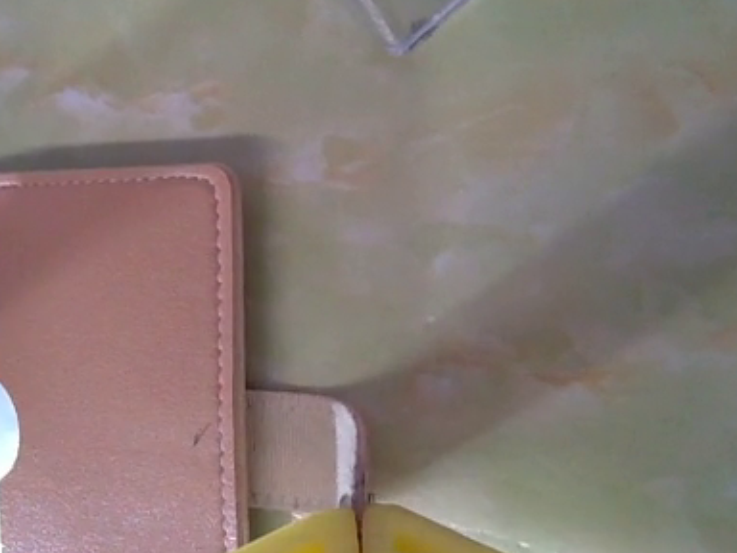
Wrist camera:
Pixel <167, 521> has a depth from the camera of 6in.
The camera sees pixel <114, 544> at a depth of 6in.
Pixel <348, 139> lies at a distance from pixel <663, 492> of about 3in.
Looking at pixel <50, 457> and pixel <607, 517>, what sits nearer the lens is pixel <607, 517>.
